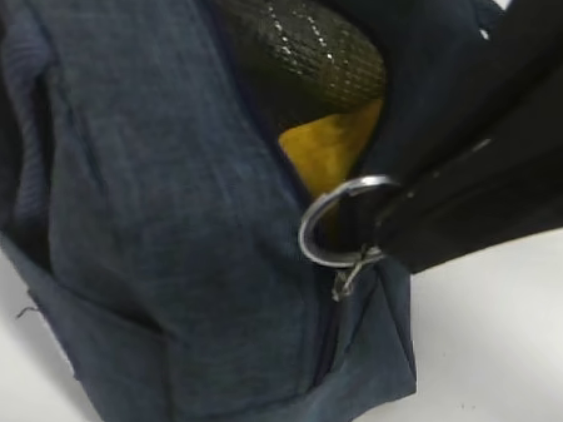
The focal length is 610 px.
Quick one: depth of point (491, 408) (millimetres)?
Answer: 285 millimetres.
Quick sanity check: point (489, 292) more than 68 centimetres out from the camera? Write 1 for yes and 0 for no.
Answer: 0
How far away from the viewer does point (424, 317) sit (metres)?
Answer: 0.309 metres.
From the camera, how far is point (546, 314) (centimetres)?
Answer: 30.7 centimetres.
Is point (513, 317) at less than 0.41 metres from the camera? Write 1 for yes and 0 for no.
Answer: 1
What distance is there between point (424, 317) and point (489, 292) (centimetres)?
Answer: 3.7 centimetres.
